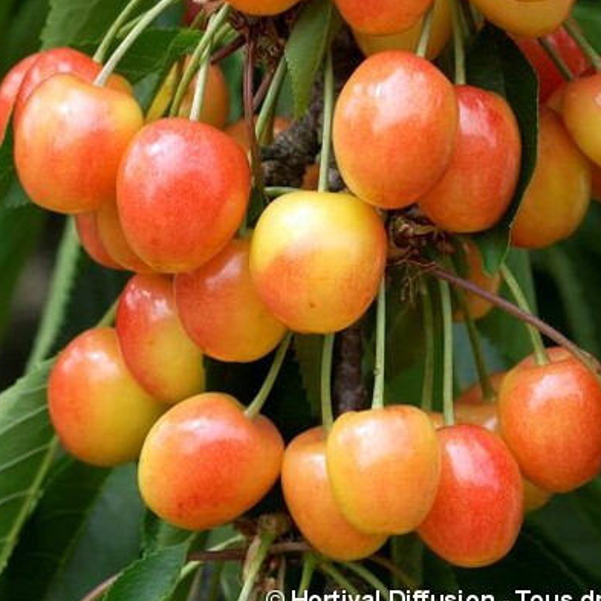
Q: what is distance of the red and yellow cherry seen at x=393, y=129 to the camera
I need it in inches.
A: 12.3
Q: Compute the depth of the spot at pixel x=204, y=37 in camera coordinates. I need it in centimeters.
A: 34.5
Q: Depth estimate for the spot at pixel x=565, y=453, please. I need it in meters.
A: 0.329
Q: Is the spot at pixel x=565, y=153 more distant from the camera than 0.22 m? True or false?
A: true
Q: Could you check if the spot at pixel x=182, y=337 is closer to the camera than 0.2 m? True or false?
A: false
